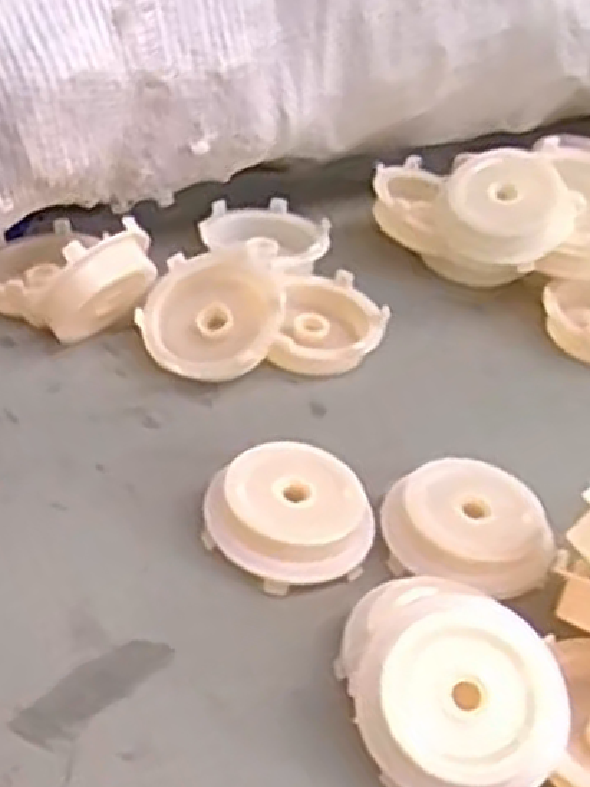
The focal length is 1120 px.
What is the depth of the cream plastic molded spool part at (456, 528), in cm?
39.0
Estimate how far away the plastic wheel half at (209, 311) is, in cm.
45.5
